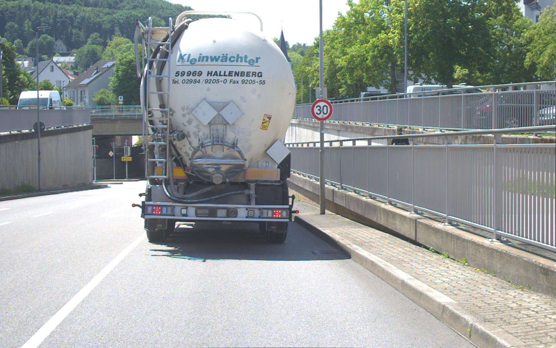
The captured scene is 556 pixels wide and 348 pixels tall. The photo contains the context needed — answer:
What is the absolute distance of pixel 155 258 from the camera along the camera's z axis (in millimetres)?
15026

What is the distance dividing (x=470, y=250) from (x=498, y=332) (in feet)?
15.0

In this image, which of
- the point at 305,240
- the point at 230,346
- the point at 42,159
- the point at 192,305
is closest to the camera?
the point at 230,346

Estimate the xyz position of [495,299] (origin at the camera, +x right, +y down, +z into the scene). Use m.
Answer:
(2.10, 1.22, 9.51)

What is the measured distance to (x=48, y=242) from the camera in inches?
692

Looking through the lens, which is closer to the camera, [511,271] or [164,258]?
[511,271]

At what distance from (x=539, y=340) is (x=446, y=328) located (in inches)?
61.1

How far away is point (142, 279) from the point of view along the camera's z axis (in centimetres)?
1241

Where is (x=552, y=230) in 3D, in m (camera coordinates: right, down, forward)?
(2.74, 0.59, 9.82)

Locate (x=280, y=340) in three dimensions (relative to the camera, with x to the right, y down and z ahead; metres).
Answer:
(0.03, 1.41, 8.27)

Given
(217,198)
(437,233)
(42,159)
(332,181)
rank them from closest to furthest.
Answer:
(437,233)
(217,198)
(332,181)
(42,159)

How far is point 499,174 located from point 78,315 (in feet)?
17.1

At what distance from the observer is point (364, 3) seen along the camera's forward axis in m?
55.0

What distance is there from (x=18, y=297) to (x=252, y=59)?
616 cm

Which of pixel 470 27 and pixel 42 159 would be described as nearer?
pixel 470 27

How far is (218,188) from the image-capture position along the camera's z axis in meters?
15.7

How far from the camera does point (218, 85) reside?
49.9 ft

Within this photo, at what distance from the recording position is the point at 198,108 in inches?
601

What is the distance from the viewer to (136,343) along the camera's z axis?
8.00m

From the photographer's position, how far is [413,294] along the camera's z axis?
35.4ft

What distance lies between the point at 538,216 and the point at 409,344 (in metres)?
2.82

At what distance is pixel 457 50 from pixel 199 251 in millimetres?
26051

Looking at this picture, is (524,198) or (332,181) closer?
(524,198)
